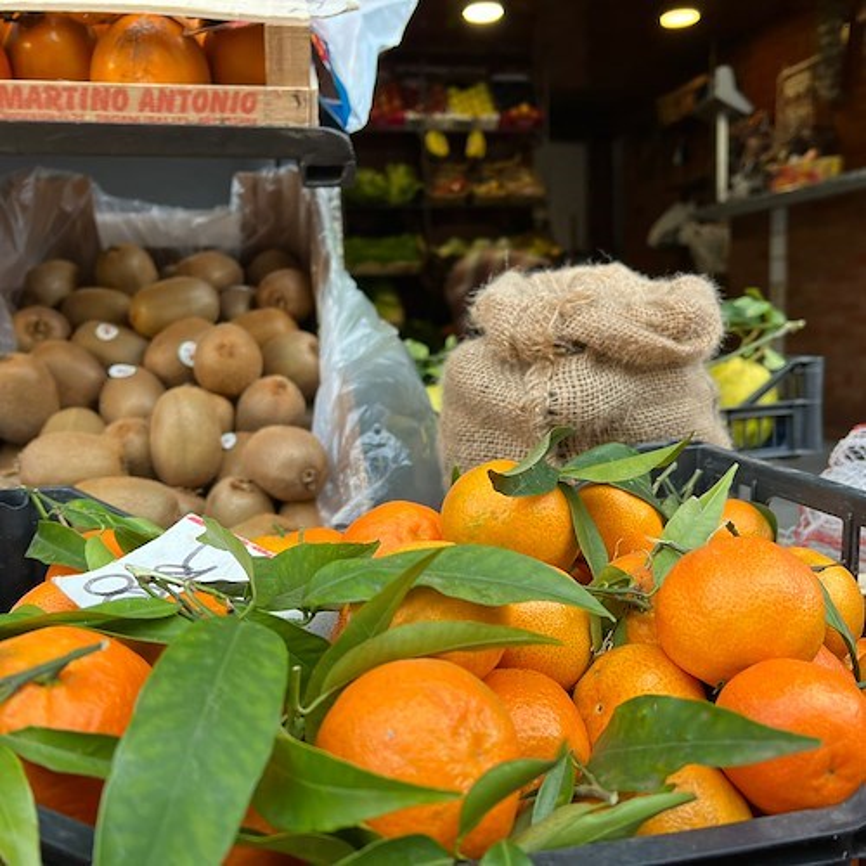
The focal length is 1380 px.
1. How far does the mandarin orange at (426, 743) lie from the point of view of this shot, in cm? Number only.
47.8
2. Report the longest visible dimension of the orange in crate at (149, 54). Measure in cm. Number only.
6.7
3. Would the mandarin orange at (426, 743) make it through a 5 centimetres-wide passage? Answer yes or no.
no
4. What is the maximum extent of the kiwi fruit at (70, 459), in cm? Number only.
6.5
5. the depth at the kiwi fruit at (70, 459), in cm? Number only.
90.2
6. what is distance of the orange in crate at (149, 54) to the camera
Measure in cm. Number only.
82.4
